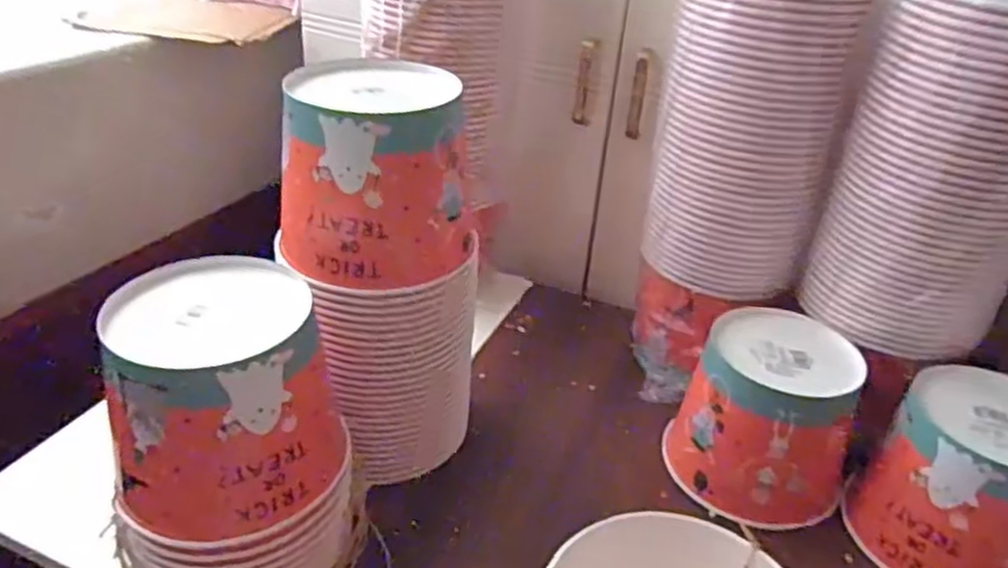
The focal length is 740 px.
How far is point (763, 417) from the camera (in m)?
0.60
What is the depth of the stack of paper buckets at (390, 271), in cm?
61.4
